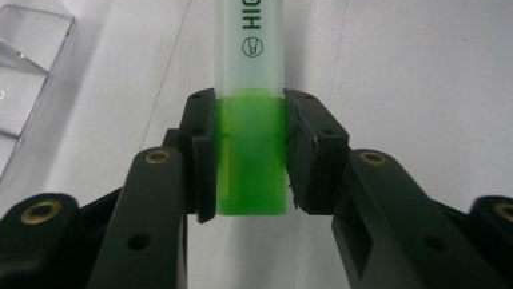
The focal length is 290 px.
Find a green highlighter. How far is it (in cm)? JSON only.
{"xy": [250, 102], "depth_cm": 9.0}
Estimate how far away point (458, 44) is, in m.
0.15
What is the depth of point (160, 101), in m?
0.16
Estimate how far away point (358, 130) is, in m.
0.15
